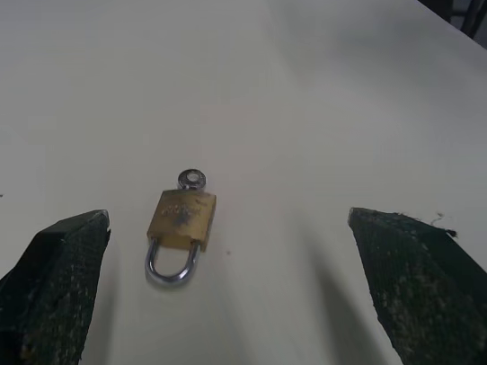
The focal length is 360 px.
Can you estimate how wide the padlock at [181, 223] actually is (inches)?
About 1 inch, judging by the image.
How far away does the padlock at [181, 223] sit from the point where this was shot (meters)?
Close to 0.14 meters.
